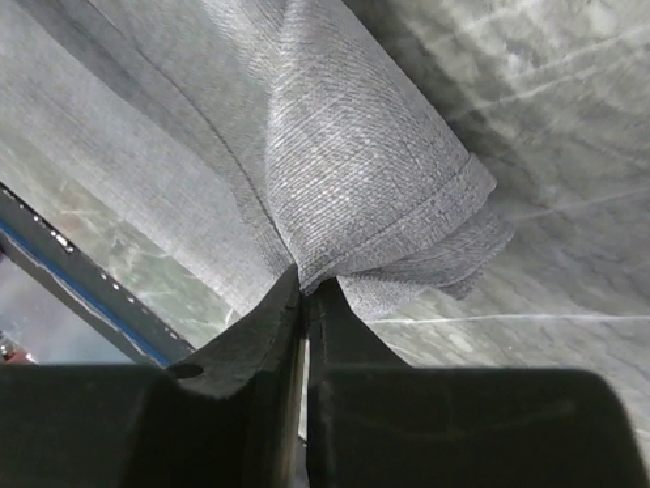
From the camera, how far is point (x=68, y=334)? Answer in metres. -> Estimated at 0.523 m.
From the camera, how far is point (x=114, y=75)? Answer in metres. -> Estimated at 0.192 m.
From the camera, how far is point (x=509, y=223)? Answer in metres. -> Estimated at 0.143 m.
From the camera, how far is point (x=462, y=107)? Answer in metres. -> Estimated at 0.128 m.
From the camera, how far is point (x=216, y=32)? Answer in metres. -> Estimated at 0.145 m.
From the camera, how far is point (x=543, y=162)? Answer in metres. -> Estimated at 0.127 m.
